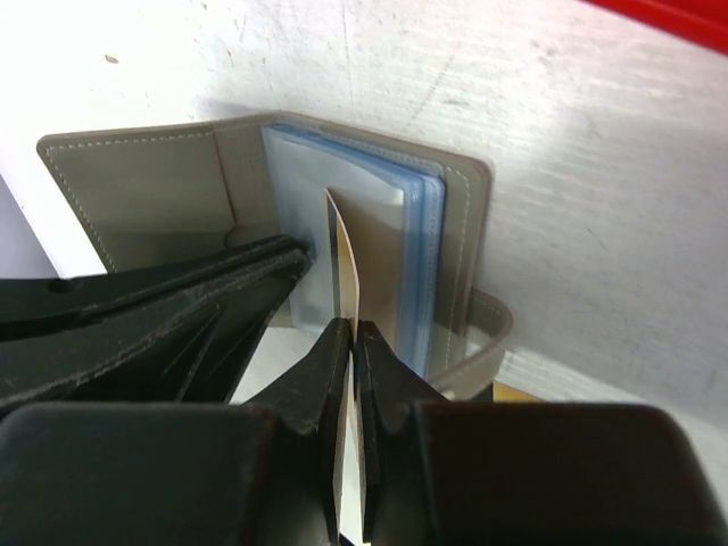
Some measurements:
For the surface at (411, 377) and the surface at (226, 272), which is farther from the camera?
It would be the surface at (226, 272).
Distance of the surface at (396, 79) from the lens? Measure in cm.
12.0 cm, roughly.
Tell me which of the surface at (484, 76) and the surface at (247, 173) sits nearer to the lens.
Closer: the surface at (484, 76)
